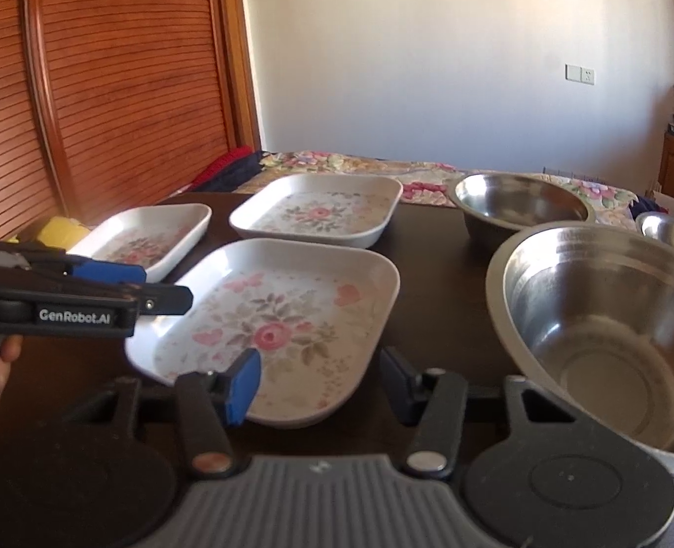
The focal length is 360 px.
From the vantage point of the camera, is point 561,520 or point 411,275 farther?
point 411,275

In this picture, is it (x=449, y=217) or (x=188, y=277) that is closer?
(x=188, y=277)

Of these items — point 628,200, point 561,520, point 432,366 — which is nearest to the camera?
point 561,520

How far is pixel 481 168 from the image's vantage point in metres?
1.882

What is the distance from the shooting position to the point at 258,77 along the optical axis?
2.055 m

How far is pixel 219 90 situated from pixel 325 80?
1001mm

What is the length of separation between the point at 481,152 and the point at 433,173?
0.826 metres

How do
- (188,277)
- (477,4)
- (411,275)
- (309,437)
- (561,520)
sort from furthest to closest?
(477,4) → (411,275) → (188,277) → (309,437) → (561,520)

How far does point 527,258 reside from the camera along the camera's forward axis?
17.3 centimetres

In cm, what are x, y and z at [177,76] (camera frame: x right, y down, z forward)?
(-48.8, -61.3, 93.3)

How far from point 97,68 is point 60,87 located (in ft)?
0.406

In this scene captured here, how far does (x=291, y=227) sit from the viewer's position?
1.106ft

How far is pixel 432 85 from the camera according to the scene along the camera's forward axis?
5.729ft

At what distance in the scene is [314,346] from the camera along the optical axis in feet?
0.664

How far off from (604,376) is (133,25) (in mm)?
1167

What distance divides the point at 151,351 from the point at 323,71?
2114mm

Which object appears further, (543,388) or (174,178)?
(174,178)

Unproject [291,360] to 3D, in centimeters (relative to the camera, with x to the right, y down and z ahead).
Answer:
(-2.5, 4.7, 19.5)

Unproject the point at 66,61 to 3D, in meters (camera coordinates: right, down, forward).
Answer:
(-0.633, -0.504, 0.575)

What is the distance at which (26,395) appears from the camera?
169 mm

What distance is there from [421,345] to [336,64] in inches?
81.79

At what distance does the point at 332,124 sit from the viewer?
2071mm

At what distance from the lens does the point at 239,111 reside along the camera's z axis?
1.221 m
